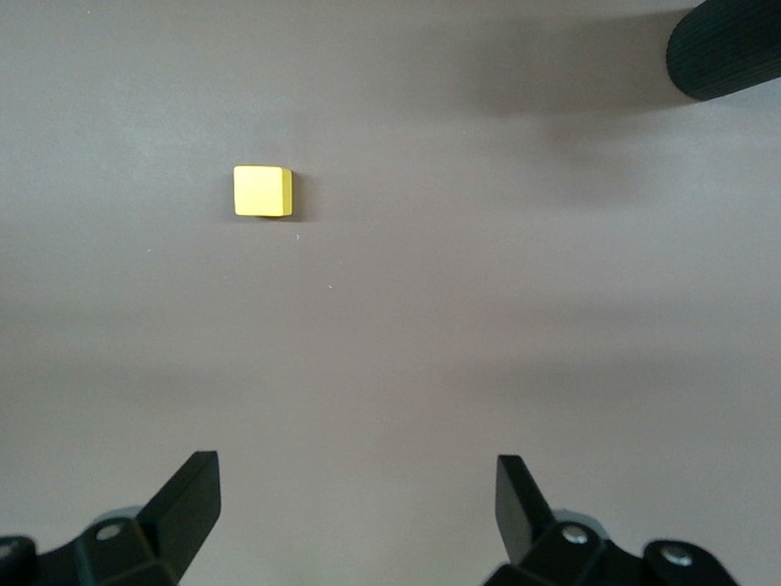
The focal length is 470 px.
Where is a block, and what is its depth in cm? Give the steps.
Position in the image: (261, 188)
Edge pixels: (262, 166), (262, 215)
Size in pixels = 215 - 166 = 49 px
Actual size: about 4.8 cm
Distance from the camera = focal length * actual size / size in pixels = 470 * 4.8 / 49 = 46.0 cm
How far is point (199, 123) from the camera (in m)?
0.514
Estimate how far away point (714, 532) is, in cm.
61.3
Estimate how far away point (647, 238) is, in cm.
53.9
